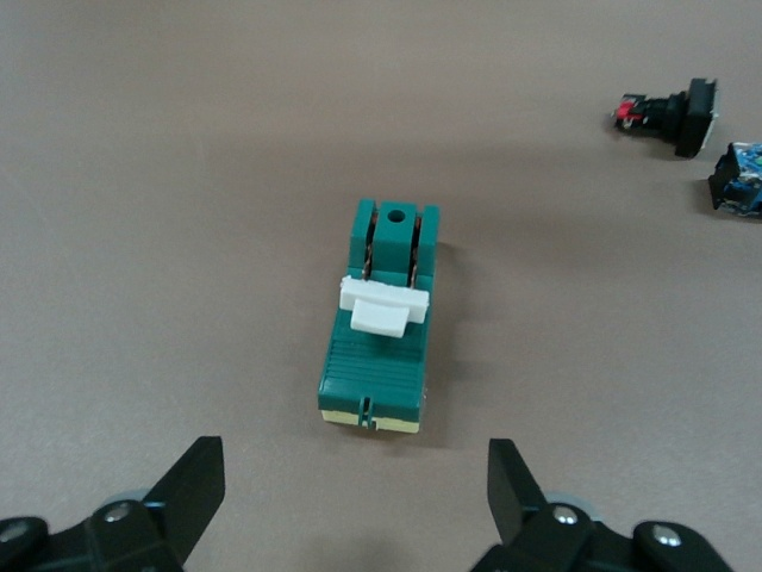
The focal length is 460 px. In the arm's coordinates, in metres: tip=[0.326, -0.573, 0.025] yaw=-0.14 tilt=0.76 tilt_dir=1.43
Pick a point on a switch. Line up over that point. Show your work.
Switch: at (383, 347)
Going straight down, the gripper lands at: (360, 493)
Error right in the image ≈ 0.010 m
Error up in the image ≈ 0.052 m
Image right, in the arm's axes = (cos(yaw), sin(yaw)) = (cos(-0.14), sin(-0.14)) = (0.990, -0.140)
Image up, in the arm's axes = (-sin(yaw), cos(yaw)) = (0.140, 0.990)
Move = error right × image right + error up × image up = 0.010 × (0.990, -0.140) + 0.052 × (0.140, 0.990) = (0.017, 0.050) m
New position = tip + move = (0.326, -0.573) + (0.017, 0.050) = (0.343, -0.523) m
Length of the move = √(0.017² + 0.050²) = 0.053 m
Lined up before moving (within 0.02 m)? 0.053 ≥ 0.02, so no
